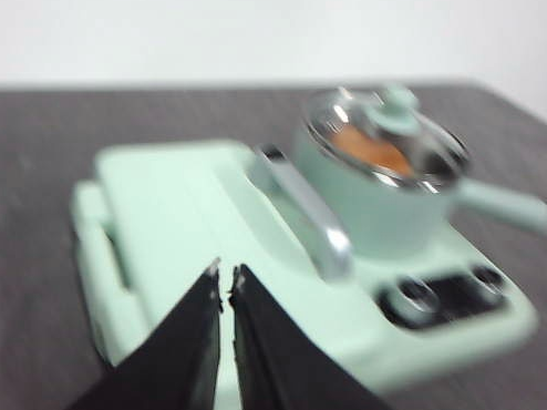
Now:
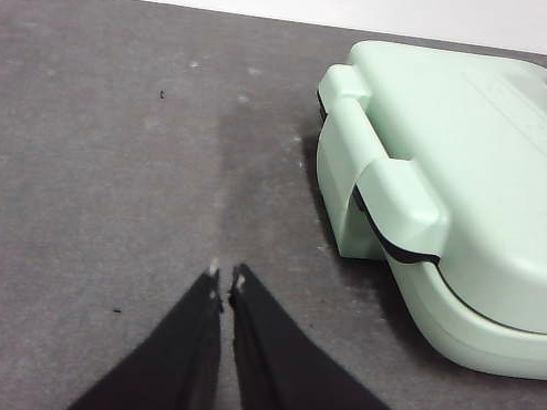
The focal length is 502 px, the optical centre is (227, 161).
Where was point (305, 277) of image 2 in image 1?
[74, 390]
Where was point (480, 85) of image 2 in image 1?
[195, 190]
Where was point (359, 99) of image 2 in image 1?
[101, 222]
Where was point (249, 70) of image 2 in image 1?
[21, 163]
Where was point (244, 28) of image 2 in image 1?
[15, 106]
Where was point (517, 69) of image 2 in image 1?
[225, 157]
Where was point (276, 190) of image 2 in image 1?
[49, 304]
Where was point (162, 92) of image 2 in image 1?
out of view
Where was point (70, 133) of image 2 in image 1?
out of view
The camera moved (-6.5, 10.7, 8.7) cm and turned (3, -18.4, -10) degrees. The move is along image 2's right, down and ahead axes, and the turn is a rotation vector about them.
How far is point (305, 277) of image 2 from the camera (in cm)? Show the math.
Same point in image 1: (74, 390)
Lens distortion: small
With the camera's turn undone = (74, 390) rotated by (-3, 18.4, 10) degrees = (199, 393)
Parallax in y = 393 - 277 = 116 px
Pixels from centre = 393 - 161 = 232 px
Depth = (focal length * move down - pixels from centre * move ahead) / parallax = (502 * 10.7 - 232 * 8.7) / 116 = (5371.4 - 2018.4) / 116 = 3353 / 116 = 28.9 cm
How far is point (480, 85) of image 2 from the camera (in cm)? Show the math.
Same point in image 1: (195, 190)
Lens distortion: small
With the camera's turn undone = (195, 190) rotated by (-3, 18.4, 10) degrees = (351, 226)
Parallax in y = 226 - 85 = 141 px
Pixels from centre = 226 - 161 = 65 px
Depth = (focal length * move down - pixels from centre * move ahead) / parallax = (502 * 10.7 - 65 * 8.7) / 141 = (5371.4 - 565.5) / 141 = 4805.9 / 141 = 34.1 cm
